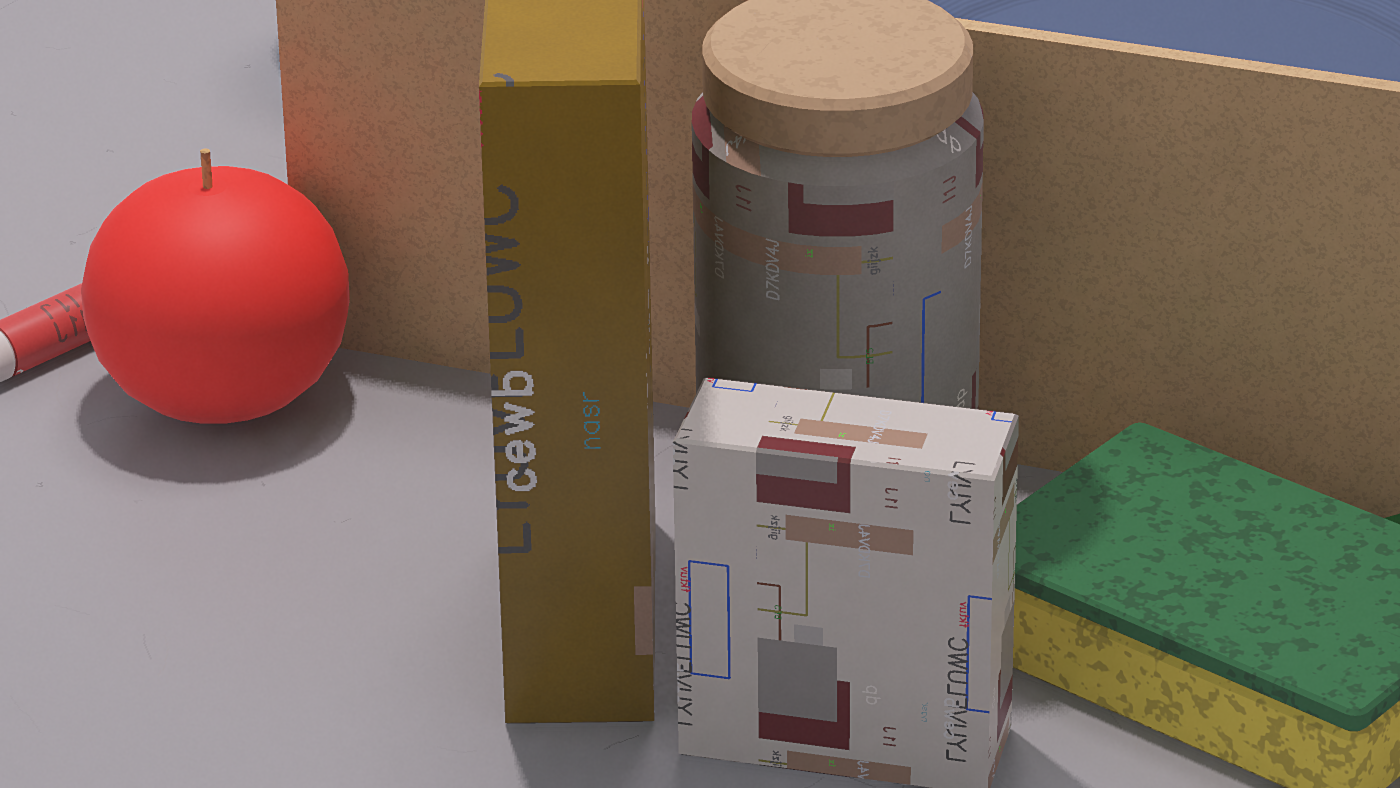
The jar near (839, 200) nearer to the lens than pixel (65, 283)? Return a boolean. True
Relative to the camera, is the box near (570, 355) farther off than pixel (664, 358)? Return a boolean. False
depth of pixel (469, 112)
Round it. 123 centimeters, roughly.
How far into the scene is pixel (1332, 613), counting from the camera? Round it. About 111 centimeters.
The jar near (839, 200) to the box near (570, 355), how far? Round it. Around 8 centimeters.
Estimate, in the real 3D scene, the distance from pixel (65, 283) to pixel (1370, 241). Round it. About 36 centimeters, straight-line.
